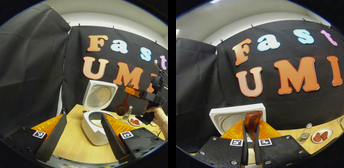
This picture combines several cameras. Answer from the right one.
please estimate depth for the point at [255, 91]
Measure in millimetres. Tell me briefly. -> The point at [255, 91] sits 717 mm from the camera.
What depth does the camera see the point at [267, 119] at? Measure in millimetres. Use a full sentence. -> The distance between the lens and the point at [267, 119] is 661 mm.
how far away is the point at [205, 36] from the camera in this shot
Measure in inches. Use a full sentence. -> Along the camera's viewing axis, the point at [205, 36] is 46.9 in out.
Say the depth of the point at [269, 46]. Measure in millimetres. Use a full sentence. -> The camera is separated from the point at [269, 46] by 644 mm.
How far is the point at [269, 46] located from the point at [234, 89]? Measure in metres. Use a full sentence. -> A straight line from the point at [269, 46] to the point at [234, 89] would be 0.661 m long.
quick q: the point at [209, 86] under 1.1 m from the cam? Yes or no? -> Yes
